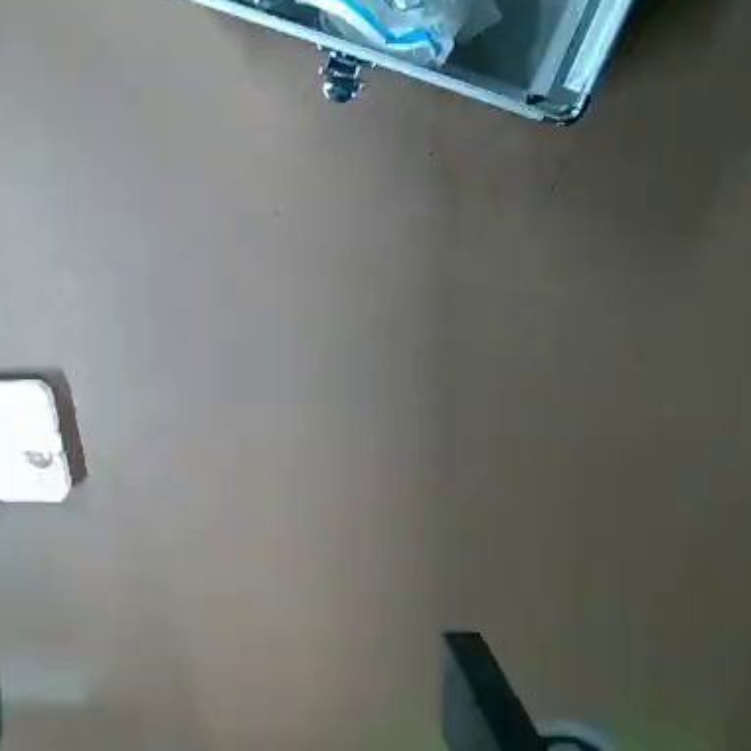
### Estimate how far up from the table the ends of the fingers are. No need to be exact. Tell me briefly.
The fingertips are 43 centimeters off the table.

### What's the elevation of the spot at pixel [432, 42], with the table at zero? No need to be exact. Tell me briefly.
The spot at pixel [432, 42] is 10 centimeters above the table.

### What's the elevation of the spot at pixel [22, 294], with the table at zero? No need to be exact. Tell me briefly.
The spot at pixel [22, 294] is 0 centimeters above the table.

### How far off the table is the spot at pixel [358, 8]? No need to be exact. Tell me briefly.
Measured up from the table, the spot at pixel [358, 8] is at 10 centimeters.

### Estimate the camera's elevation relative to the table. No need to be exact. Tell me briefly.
The lens's height over the table is 55 centimeters.

